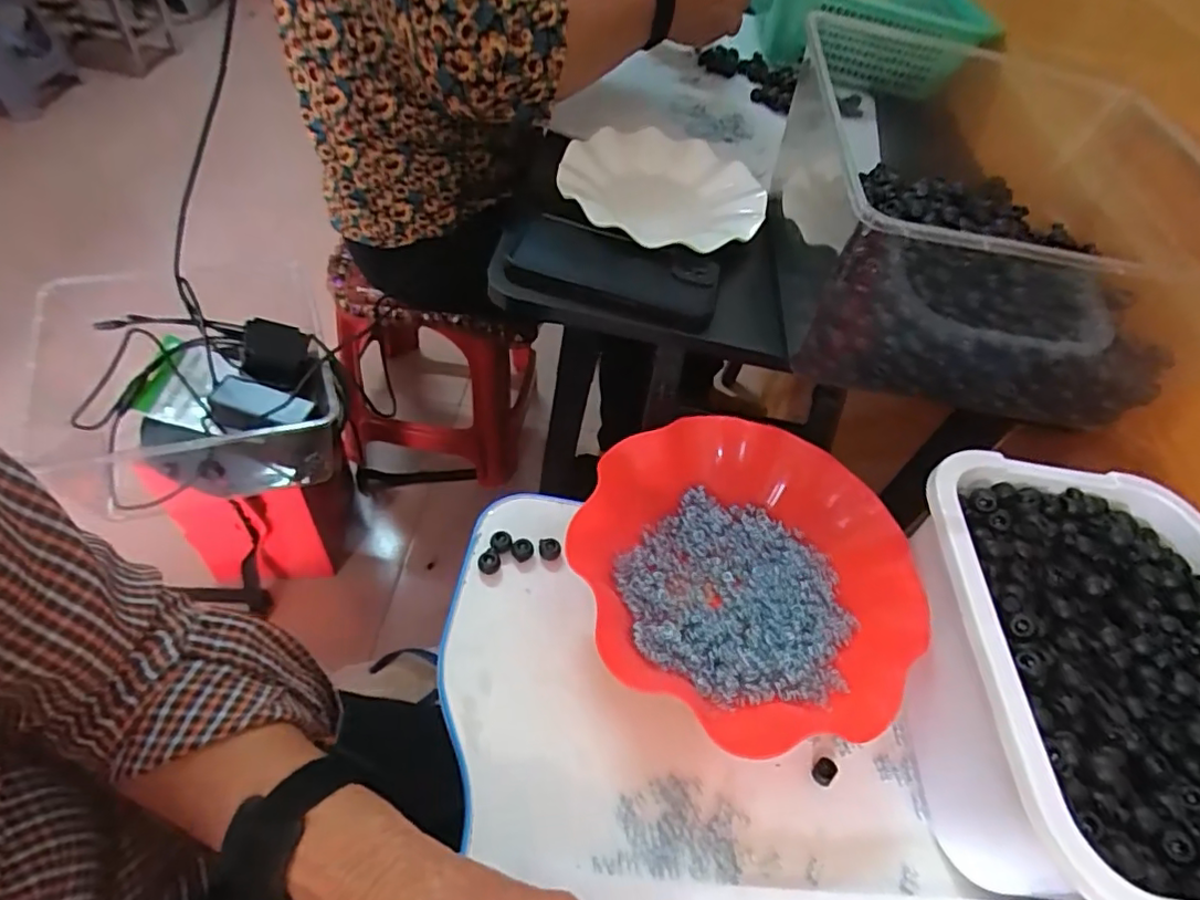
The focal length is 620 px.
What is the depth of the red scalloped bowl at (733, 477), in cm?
41.8
